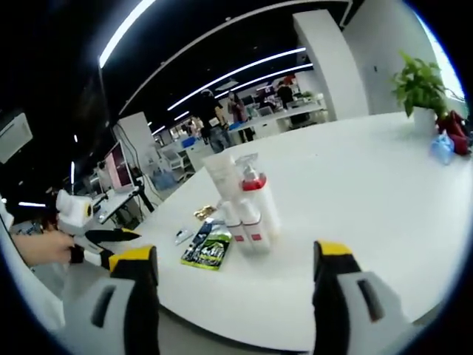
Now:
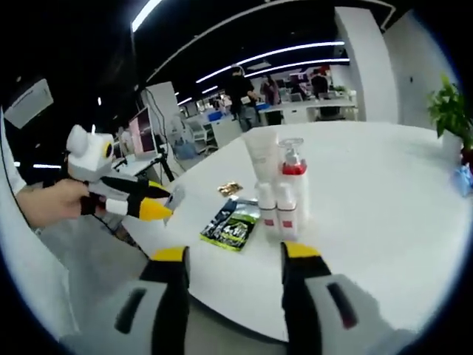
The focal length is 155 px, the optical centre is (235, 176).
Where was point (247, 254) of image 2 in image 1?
[226, 271]
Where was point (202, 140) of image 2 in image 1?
[179, 168]
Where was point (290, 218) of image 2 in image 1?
[257, 231]
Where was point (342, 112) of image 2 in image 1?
[312, 117]
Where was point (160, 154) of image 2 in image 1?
[136, 187]
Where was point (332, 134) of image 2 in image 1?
[300, 142]
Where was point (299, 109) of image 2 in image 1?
[269, 122]
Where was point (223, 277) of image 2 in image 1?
[206, 295]
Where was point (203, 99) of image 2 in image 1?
[176, 126]
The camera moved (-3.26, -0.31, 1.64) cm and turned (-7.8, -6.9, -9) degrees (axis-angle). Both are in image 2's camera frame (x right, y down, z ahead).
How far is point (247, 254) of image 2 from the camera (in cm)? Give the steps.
Match in image 1: (226, 271)
Lens distortion: too large to triangulate
Estimated depth: about 25.4 cm
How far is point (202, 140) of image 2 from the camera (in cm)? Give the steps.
Match in image 1: (179, 168)
Lens distortion: small
With the camera's turn undone = (179, 168) rotated by (7.8, 6.9, 9) degrees = (202, 140)
Parallax in x = 202 - 202 = 0 px, too small to triangulate
Estimated depth: about 357.0 cm
